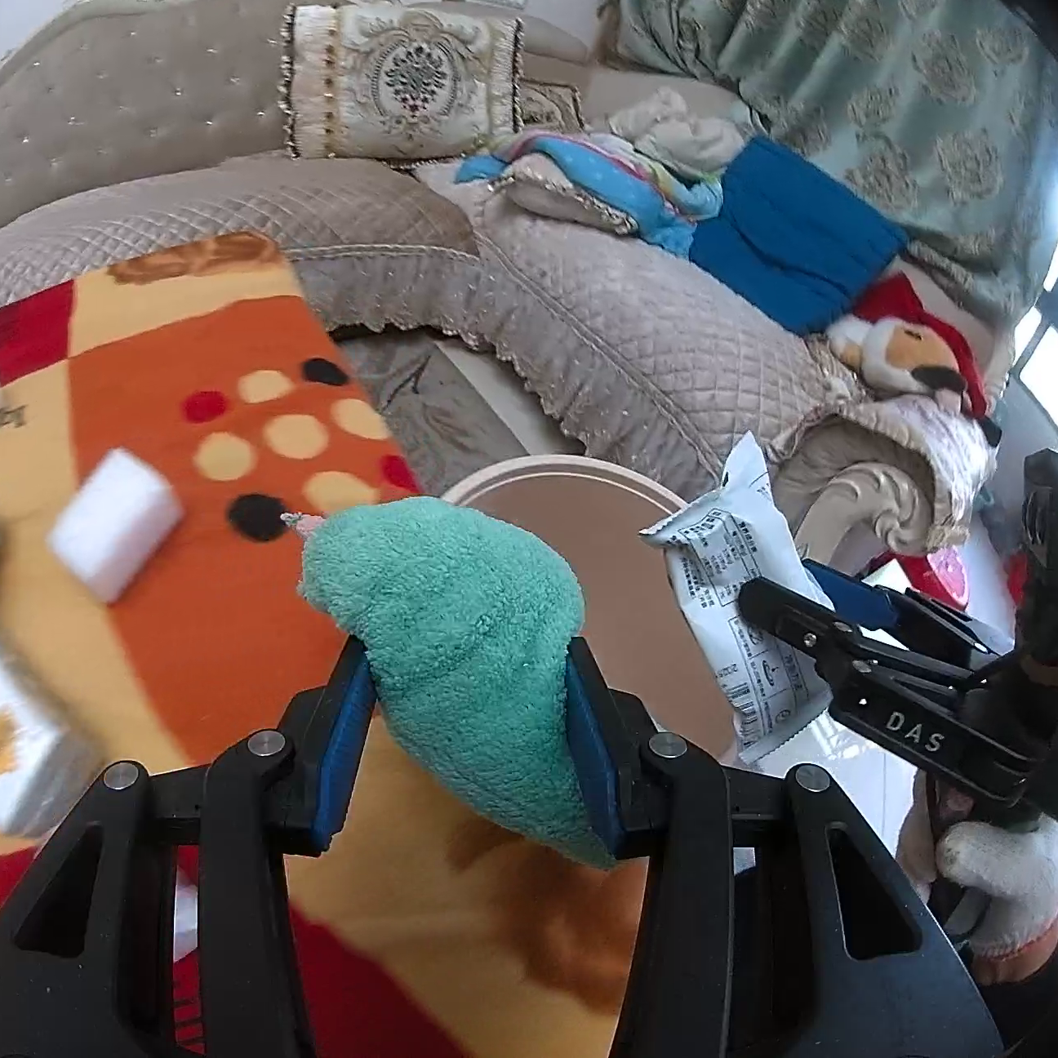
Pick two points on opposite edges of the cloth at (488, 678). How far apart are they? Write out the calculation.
Actual size ≈ 5.3 cm
Edges: (394, 738), (582, 621)
Size in the image = √((582 - 394)² + (738 - 621)²) = 221 px
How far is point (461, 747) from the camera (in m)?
0.104
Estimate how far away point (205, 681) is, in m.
0.174
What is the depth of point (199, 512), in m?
0.219
